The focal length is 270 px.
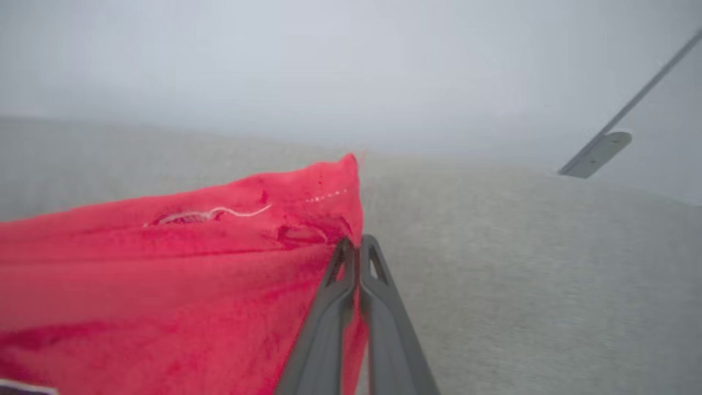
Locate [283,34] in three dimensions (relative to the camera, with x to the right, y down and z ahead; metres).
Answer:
(-0.080, -0.195, 0.321)

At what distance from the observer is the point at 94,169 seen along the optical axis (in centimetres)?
28.1

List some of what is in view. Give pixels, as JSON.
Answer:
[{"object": "red hem", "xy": [307, 219]}]

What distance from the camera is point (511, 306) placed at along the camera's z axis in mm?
202

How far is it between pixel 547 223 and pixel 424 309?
0.136 m

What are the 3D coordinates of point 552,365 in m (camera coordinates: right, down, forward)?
(0.142, 0.118, 0.185)

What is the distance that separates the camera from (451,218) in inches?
9.24

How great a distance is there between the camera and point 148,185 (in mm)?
264

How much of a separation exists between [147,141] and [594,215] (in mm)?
453

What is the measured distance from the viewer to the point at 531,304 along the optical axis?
0.665 feet

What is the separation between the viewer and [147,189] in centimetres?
26.2

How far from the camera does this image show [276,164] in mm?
268

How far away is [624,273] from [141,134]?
488mm

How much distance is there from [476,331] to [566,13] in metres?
0.307

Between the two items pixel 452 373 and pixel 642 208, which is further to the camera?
pixel 642 208

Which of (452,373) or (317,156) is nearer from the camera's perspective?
(452,373)

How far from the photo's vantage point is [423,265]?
215 mm
